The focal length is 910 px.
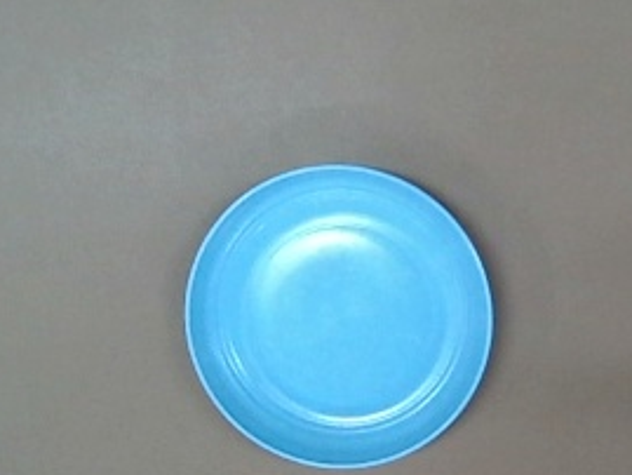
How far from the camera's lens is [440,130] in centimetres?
59.9

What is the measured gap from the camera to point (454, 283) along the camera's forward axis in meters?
0.59

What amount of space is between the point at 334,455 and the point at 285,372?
0.212ft

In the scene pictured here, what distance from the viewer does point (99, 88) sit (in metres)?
0.64

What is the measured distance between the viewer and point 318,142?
0.61m

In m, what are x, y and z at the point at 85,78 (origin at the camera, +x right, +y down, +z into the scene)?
(-0.146, -0.102, 0.636)

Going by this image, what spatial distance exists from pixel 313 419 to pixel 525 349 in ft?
0.50

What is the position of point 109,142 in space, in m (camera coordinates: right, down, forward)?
(-0.132, -0.061, 0.636)

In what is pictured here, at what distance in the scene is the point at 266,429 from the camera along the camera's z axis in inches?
24.31

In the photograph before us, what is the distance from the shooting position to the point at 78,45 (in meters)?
0.64

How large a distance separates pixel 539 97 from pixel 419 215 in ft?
0.36

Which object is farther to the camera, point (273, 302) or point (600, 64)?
point (273, 302)

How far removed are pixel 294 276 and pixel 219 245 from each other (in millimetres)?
52

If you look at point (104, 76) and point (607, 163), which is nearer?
point (607, 163)

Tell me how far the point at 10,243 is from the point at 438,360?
29.7cm

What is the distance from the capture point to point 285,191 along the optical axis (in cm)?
60.4

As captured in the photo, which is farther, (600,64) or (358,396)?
(358,396)

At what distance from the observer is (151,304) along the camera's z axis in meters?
0.64

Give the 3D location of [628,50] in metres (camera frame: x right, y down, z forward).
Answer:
(0.202, -0.121, 0.574)

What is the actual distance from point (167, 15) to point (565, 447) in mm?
389

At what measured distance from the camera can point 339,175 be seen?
593mm
